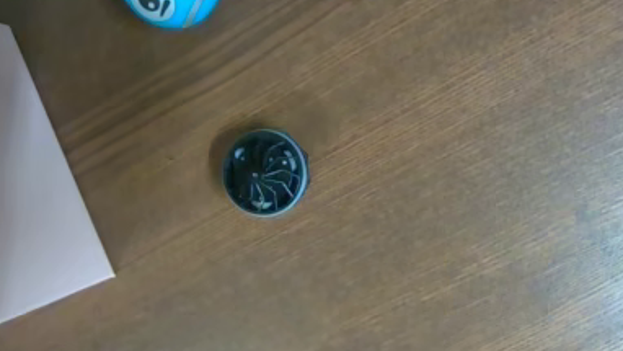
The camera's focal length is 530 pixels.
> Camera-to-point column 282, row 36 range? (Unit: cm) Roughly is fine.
34
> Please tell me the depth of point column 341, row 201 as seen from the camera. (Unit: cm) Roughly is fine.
33
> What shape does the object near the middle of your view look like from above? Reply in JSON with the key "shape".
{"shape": "circle"}
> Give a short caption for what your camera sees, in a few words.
Small dark object on a wooden surface
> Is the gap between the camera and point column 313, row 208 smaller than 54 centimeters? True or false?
true
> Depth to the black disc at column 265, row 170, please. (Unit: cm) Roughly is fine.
32
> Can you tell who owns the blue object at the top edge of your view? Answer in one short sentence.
No, I can't tell who owns it from this photo.
